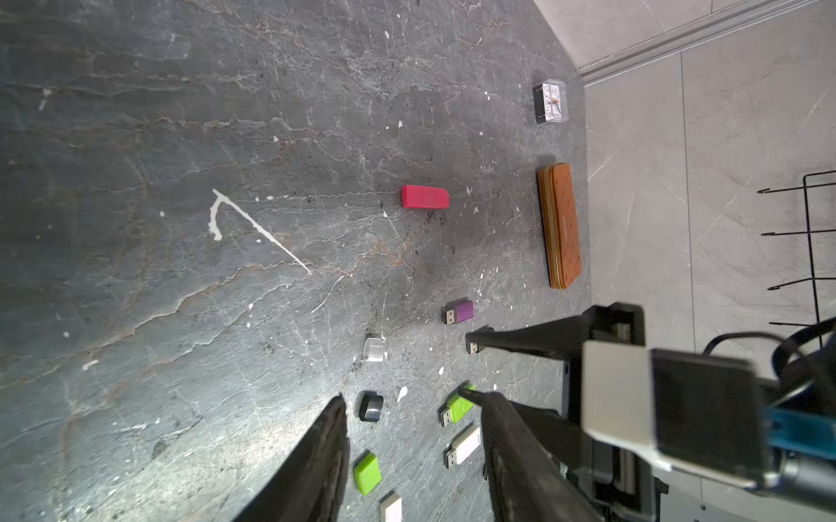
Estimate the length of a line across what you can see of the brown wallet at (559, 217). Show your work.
Real size ≈ 19.1 cm
Opposite edges: (553, 165), (568, 286)
Size in pixels = √((568 − 553)² + (286 − 165)²) = 122 px
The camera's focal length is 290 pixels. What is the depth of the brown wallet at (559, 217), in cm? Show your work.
Distance from the camera = focal length × real size ÷ size in pixels = 290 × 19.1 ÷ 122 = 45.4 cm
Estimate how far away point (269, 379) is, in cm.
17.1
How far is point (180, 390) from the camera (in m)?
0.142
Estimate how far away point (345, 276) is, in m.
0.210
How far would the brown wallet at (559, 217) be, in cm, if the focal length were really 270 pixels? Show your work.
Distance from the camera = focal length × real size ÷ size in pixels = 270 × 19.1 ÷ 122 = 42.3 cm
